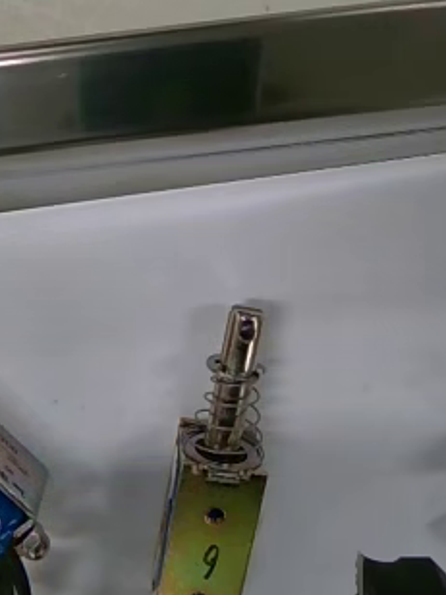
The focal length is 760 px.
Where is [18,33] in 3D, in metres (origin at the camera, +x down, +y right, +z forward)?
(-0.040, -0.031, 0.111)

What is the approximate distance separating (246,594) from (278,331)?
0.05m

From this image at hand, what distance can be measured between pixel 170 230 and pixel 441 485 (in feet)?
0.22

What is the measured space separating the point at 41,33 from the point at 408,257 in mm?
68

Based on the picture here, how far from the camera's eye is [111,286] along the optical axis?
0.404 ft

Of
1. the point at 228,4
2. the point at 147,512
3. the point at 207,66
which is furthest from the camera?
the point at 147,512

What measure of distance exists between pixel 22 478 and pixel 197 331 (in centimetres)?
3.7

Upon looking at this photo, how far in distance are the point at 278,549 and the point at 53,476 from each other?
0.04m

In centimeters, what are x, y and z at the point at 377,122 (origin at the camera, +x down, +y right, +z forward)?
(-2.2, 1.9, 9.4)

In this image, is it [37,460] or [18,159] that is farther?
[37,460]

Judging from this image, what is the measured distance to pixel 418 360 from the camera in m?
0.13

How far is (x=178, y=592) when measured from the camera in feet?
0.41

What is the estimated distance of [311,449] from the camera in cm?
13.5

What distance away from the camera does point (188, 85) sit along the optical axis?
86 millimetres

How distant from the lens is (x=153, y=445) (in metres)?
0.13

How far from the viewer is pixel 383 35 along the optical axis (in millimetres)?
86

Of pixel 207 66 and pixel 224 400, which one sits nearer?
pixel 207 66

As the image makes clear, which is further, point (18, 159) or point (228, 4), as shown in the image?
point (228, 4)

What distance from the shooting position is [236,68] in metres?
0.09

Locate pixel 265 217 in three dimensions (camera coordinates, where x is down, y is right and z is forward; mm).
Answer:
(-13, 7, 122)

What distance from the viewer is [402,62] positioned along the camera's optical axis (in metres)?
0.09

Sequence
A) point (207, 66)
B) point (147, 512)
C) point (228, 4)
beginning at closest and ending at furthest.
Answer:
point (207, 66) < point (228, 4) < point (147, 512)

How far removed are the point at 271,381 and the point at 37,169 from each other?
0.06m
